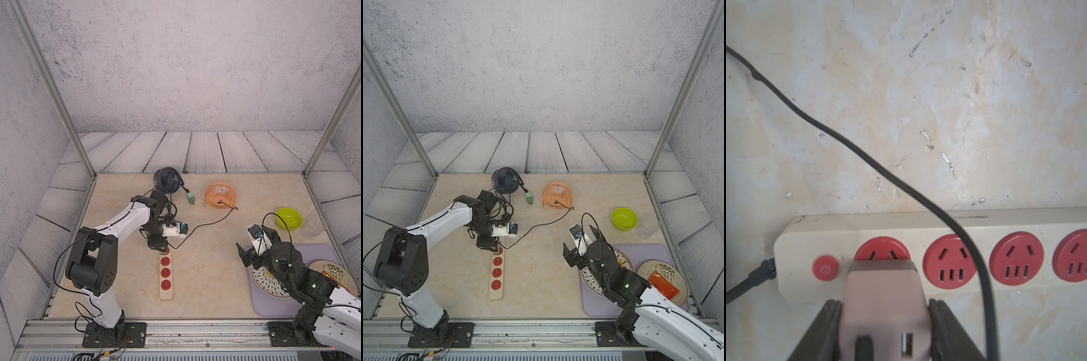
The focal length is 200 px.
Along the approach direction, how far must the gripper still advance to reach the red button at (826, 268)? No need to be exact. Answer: Depth-wise, along the approach, the red button at (826, 268) lies in front of the fingers by 0.02 m.
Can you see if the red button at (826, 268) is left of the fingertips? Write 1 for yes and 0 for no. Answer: 1
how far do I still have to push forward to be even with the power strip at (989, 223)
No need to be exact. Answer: Ignoring sideways offset, the power strip at (989, 223) is ahead of the fingertips along the gripper's axis by 0.04 m.
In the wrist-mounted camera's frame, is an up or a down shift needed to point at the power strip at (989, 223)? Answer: To face the power strip at (989, 223) head-on, the arm should shift in its camera frame up.
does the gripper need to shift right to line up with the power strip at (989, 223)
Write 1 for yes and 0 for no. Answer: 1
